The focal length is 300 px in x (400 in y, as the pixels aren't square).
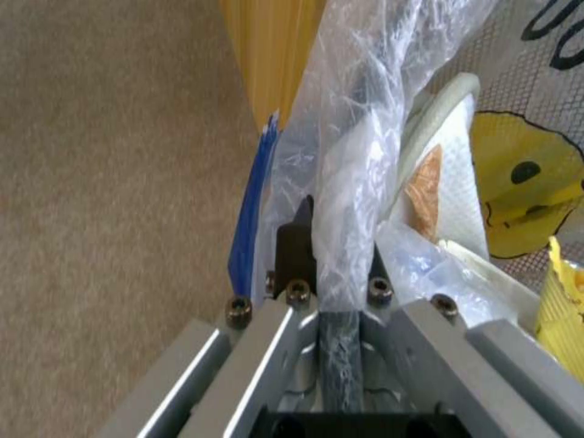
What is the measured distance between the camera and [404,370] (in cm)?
8.6

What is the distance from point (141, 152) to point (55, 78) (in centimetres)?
19.9

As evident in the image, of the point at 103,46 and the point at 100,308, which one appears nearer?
the point at 100,308

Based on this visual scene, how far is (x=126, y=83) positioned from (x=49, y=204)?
204 mm

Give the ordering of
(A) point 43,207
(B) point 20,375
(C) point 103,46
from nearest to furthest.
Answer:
(B) point 20,375 < (A) point 43,207 < (C) point 103,46

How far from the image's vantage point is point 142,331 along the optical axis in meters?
0.395

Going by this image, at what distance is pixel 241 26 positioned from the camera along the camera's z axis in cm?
47.4

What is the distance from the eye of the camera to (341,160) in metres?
0.105

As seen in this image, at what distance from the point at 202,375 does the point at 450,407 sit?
62 millimetres

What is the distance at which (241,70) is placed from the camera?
1.793ft

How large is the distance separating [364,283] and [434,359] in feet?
0.097

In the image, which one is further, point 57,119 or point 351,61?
point 57,119

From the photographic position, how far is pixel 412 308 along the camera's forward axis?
0.086m

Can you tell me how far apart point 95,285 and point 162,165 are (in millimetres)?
167

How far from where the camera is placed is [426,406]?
0.257ft

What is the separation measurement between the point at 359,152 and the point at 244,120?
0.468 meters

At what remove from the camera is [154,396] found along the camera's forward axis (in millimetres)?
68

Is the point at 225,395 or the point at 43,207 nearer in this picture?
the point at 225,395

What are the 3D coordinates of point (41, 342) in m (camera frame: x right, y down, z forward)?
(-0.317, 0.116, 0.372)

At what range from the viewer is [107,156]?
0.477 meters

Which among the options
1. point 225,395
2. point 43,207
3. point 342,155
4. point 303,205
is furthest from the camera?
point 43,207

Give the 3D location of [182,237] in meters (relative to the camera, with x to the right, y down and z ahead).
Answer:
(-0.165, 0.019, 0.449)

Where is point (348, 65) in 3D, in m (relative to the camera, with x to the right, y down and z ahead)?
(0.021, -0.043, 0.109)
